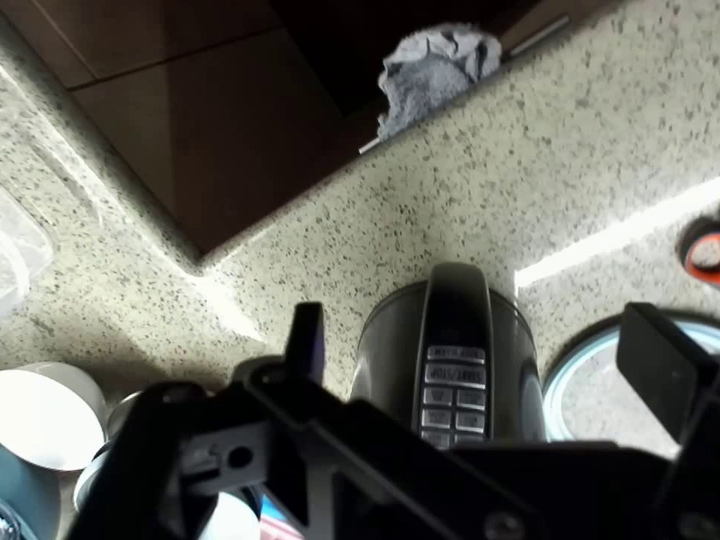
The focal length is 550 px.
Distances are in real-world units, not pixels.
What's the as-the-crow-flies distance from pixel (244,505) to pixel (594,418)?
They're about 331 millimetres apart.
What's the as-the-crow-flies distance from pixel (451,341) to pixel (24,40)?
They're about 430 millimetres apart.
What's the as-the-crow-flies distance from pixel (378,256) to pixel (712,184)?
They're about 251 millimetres apart.
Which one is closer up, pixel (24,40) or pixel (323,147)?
Closer: pixel (24,40)
